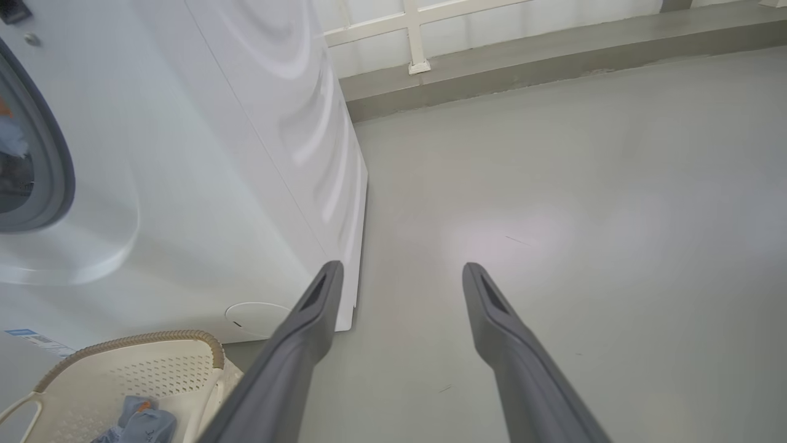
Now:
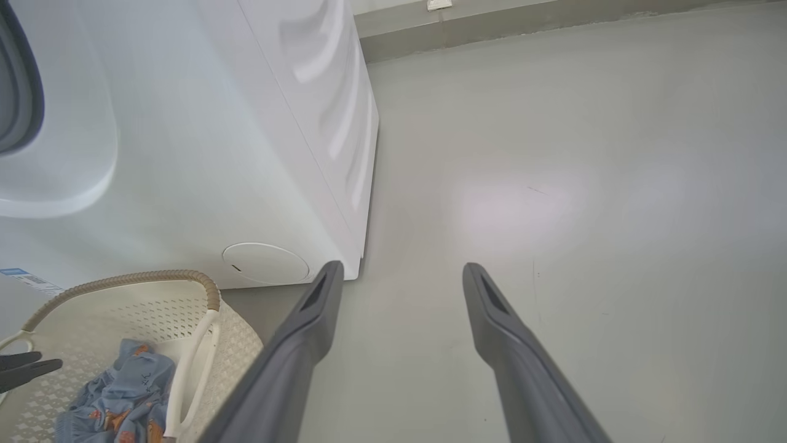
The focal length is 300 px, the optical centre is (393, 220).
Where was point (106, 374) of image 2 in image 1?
[110, 432]
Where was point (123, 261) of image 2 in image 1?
[130, 321]
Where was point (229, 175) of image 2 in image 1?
[235, 246]
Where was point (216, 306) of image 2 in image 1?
[221, 365]
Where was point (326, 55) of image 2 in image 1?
[318, 133]
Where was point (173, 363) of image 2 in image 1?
[175, 419]
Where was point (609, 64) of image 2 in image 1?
[571, 118]
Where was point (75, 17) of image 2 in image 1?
[115, 134]
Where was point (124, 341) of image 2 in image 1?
[128, 398]
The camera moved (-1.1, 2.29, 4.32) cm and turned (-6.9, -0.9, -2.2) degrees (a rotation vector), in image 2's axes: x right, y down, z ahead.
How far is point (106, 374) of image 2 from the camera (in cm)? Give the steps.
In image 1: (110, 432)
Lens distortion: too large to triangulate
Depth ≈ 36.2 cm
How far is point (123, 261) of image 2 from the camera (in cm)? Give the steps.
In image 1: (130, 321)
Lens distortion: too large to triangulate
Depth ≈ 37.0 cm
